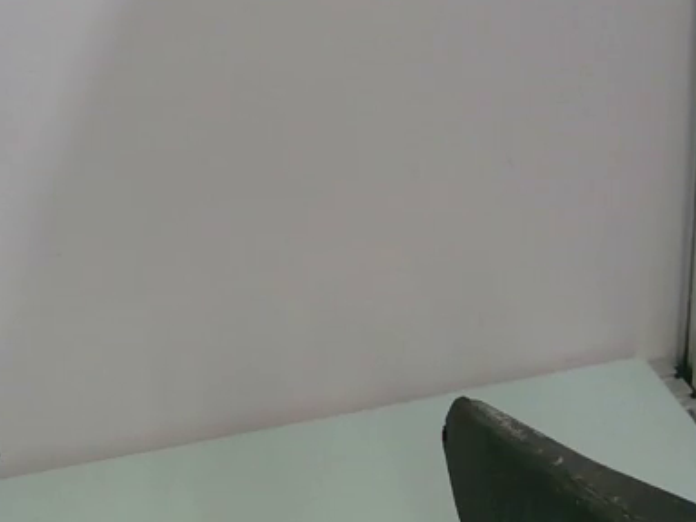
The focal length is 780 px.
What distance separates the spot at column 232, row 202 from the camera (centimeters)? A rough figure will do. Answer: It's 65 cm away.
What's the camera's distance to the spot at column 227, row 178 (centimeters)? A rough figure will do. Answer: 64 cm or so.
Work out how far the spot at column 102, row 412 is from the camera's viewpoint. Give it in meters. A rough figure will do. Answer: The spot at column 102, row 412 sits about 0.73 m away.
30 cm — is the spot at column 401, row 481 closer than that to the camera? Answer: no
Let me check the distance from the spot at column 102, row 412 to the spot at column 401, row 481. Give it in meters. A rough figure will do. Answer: approx 0.30 m
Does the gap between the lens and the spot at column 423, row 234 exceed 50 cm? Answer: yes
